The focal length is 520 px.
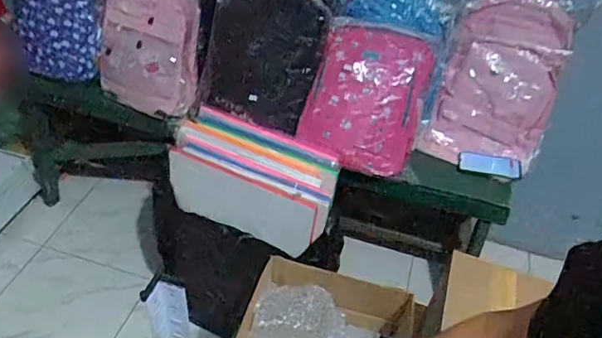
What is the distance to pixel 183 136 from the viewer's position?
1233 millimetres

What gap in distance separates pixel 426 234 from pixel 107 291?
38.72 inches

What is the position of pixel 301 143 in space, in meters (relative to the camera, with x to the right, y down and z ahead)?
(0.001, -0.061, 1.249)

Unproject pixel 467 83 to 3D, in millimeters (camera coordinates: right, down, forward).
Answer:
(444, -229, 1372)

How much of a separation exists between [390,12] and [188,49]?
1.700 feet

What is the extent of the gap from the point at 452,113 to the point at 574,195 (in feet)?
1.789

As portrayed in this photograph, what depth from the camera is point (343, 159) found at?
4.055 ft

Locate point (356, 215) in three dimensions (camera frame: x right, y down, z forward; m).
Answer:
(0.174, 0.146, 1.604)

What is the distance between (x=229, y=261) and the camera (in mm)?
1325

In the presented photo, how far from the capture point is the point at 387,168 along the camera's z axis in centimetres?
129.2

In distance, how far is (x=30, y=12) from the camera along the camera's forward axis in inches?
52.20

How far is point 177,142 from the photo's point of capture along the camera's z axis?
48.26 inches

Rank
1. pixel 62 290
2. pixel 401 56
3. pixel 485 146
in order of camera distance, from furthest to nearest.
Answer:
pixel 62 290
pixel 485 146
pixel 401 56

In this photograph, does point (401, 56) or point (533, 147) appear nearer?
point (401, 56)

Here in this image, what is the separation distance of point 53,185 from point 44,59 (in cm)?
48.3

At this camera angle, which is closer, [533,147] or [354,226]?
[533,147]

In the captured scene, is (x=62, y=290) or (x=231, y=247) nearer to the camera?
(x=231, y=247)

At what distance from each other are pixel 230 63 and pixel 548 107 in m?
0.870

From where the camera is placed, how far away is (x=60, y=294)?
1.524 meters

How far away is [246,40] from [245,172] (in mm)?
354

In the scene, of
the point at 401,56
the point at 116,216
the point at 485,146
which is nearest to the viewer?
the point at 401,56

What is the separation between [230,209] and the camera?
1220 millimetres

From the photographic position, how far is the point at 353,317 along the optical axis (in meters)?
0.914
